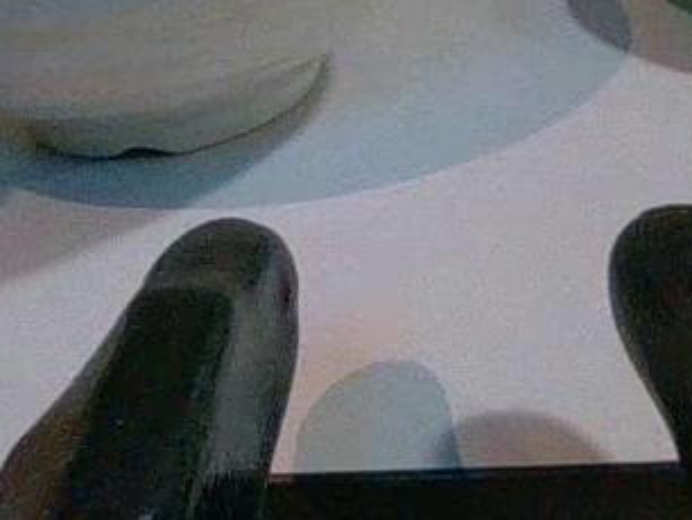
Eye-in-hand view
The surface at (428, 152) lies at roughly 7.3in from the camera.
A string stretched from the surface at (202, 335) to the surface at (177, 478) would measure 0.6in.
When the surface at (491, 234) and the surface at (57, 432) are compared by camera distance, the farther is the surface at (491, 234).
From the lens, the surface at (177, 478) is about 2.5in away.
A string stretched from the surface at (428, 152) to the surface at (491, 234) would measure 1.4in.
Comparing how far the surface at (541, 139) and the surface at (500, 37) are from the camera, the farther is the surface at (500, 37).
